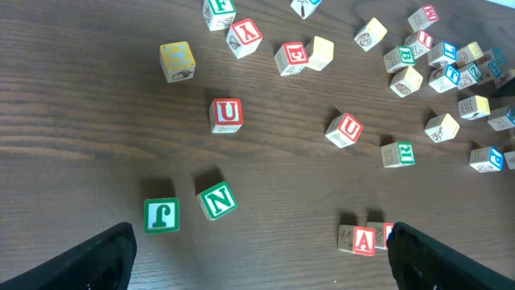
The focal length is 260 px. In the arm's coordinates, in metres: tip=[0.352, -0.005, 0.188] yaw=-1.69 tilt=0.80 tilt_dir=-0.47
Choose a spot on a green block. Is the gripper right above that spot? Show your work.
Green block: at (217, 200)
Spot straight below the gripper: (194, 226)
Offset right in the picture ~ 0.017 m
Offset up in the picture ~ 0.026 m
Picture right, in the arm's axes = (cos(yaw), sin(yaw)) = (cos(-1.69), sin(-1.69)) = (-0.119, -0.993)
Picture up, in the arm's axes = (-sin(yaw), cos(yaw)) = (0.993, -0.119)
Move = offset right * picture right + offset up * picture up = 0.017 * (-0.119, -0.993) + 0.026 * (0.993, -0.119) = (0.024, -0.020) m
Goal = tip + move = (0.352, -0.005) + (0.024, -0.020) = (0.376, -0.025) m
Length of the move = sqrt(0.024**2 + (-0.020)**2) = 0.031 m
Lined up (within 0.02 m)? 0.031 >= 0.02, so no
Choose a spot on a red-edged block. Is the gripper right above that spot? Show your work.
Red-edged block: at (364, 246)
Spot straight below the gripper: (194, 226)
Offset right in the picture ~ 0.189 m
Offset up in the picture ~ -0.020 m
Picture right, in the arm's axes = (cos(yaw), sin(yaw)) = (cos(-1.69), sin(-1.69)) = (-0.119, -0.993)
Picture up, in the arm's axes = (-sin(yaw), cos(yaw)) = (0.993, -0.119)
Move = offset right * picture right + offset up * picture up = 0.189 * (-0.119, -0.993) + (-0.020) * (0.993, -0.119) = (-0.042, -0.185) m
Goal = tip + move = (0.352, -0.005) + (-0.042, -0.185) = (0.310, -0.190) m
Length of the move = sqrt((-0.042)**2 + (-0.185)**2) = 0.190 m
Lined up (within 0.02 m)? 0.190 >= 0.02, so no
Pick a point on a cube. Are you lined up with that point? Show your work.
Cube: at (226, 111)
Spot straight below the gripper: (194, 226)
Offset right in the picture ~ 0.021 m
Offset up in the picture ~ 0.119 m
Picture right, in the arm's axes = (cos(yaw), sin(yaw)) = (cos(-1.69), sin(-1.69)) = (-0.119, -0.993)
Picture up, in the arm's axes = (-sin(yaw), cos(yaw)) = (0.993, -0.119)
Move = offset right * picture right + offset up * picture up = 0.021 * (-0.119, -0.993) + 0.119 * (0.993, -0.119) = (0.116, -0.035) m
Goal = tip + move = (0.352, -0.005) + (0.116, -0.035) = (0.468, -0.040) m
Length of the move = sqrt(0.116**2 + (-0.035)**2) = 0.121 m
Lined up (within 0.02 m)? 0.121 >= 0.02, so no
